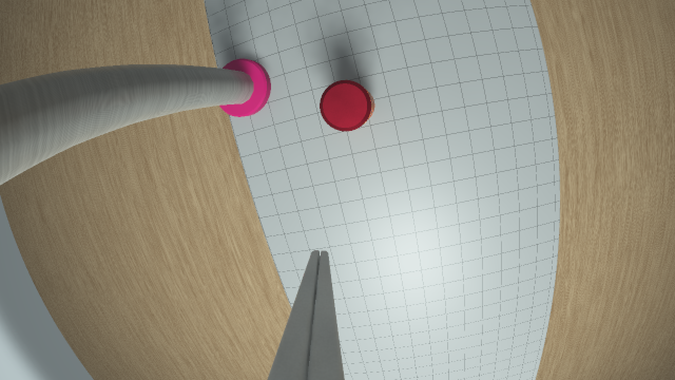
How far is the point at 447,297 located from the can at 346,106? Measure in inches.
Approximately 15.0 in.
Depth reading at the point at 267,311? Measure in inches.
Approximately 65.2 in.
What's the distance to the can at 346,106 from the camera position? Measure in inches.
Approximately 11.5 in.
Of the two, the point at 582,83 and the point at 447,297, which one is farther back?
The point at 582,83.
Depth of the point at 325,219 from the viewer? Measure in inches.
Approximately 18.7 in.
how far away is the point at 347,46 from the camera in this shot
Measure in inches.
Approximately 15.6 in.
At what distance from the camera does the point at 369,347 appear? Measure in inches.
Approximately 21.3 in.
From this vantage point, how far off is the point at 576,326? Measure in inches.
Approximately 55.0 in.
